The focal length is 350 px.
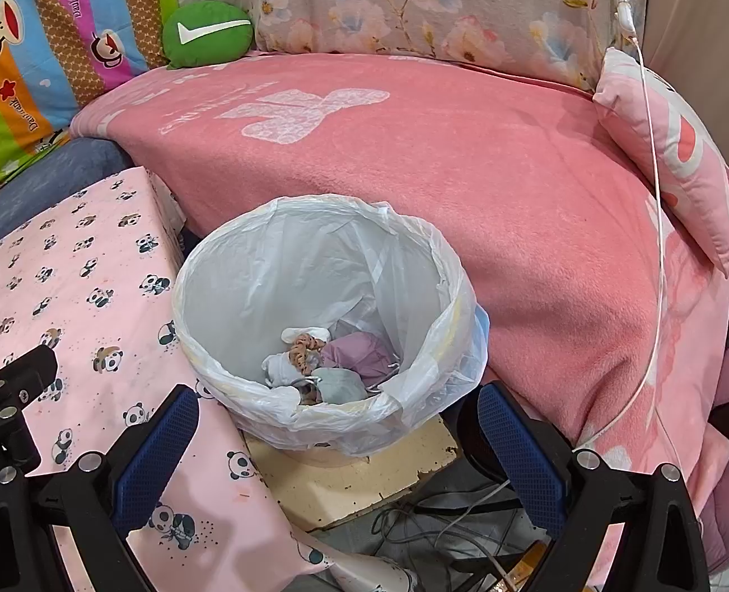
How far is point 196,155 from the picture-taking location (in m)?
0.446

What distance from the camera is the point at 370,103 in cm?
50.2

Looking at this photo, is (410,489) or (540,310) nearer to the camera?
(540,310)

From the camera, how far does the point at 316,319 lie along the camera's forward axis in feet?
1.535

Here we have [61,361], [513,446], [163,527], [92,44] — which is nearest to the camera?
[513,446]

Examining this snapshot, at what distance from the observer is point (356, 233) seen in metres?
0.366

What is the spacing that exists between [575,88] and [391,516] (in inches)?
45.33

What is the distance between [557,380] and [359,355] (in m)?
0.229

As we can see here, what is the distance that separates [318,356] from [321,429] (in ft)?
0.720

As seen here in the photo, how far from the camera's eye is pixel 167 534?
152 millimetres

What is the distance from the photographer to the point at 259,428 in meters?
0.223

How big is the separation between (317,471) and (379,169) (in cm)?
37.0

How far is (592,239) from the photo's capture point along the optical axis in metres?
0.283

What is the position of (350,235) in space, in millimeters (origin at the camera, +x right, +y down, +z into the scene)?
(-15, -66, 373)

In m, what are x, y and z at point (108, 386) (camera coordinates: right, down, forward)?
(-0.206, 0.075, 0.218)

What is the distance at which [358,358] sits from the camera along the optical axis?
41.2cm

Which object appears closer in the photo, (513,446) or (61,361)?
(513,446)

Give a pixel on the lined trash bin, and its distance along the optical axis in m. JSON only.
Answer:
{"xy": [330, 320], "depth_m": 0.474}
